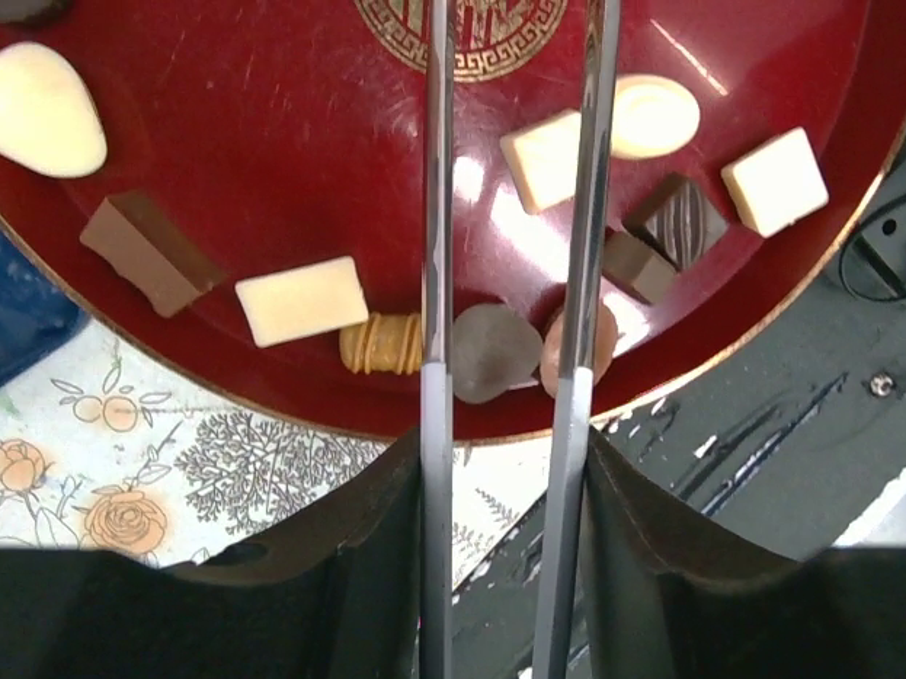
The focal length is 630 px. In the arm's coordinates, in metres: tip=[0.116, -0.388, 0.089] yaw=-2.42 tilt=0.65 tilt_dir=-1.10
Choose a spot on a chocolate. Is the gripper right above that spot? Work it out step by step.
Chocolate: at (133, 236)
Going straight down, the gripper lands at: (475, 369)
Error right in the image ~ -0.098 m
Error up in the image ~ 0.044 m
Image right, in the arm's axes = (cos(yaw), sin(yaw)) = (cos(-2.42), sin(-2.42)) = (-0.751, -0.661)
Image up, in the arm's axes = (-sin(yaw), cos(yaw)) = (0.661, -0.751)
Move = error right * image right + error up * image up = -0.098 * (-0.751, -0.661) + 0.044 * (0.661, -0.751) = (0.103, 0.032) m
New position = tip + move = (0.116, -0.388) + (0.103, 0.032) = (0.219, -0.356) m
Length of the move = sqrt(0.103**2 + 0.032**2) = 0.108 m
Lined up (within 0.02 m)? 0.108 >= 0.02, so no
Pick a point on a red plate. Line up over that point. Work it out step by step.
Red plate: at (261, 102)
Going straight down, the gripper lands at: (475, 369)
Error right in the image ~ -0.064 m
Error up in the image ~ 0.083 m
Image right, in the arm's axes = (cos(yaw), sin(yaw)) = (cos(-2.42), sin(-2.42)) = (-0.751, -0.661)
Image up, in the arm's axes = (-sin(yaw), cos(yaw)) = (0.661, -0.751)
Move = error right * image right + error up * image up = -0.064 * (-0.751, -0.661) + 0.083 * (0.661, -0.751) = (0.103, -0.020) m
New position = tip + move = (0.116, -0.388) + (0.103, -0.020) = (0.219, -0.408) m
Length of the move = sqrt(0.103**2 + (-0.020)**2) = 0.105 m
Lined up before the move (within 0.02 m)? 0.105 >= 0.02, so no
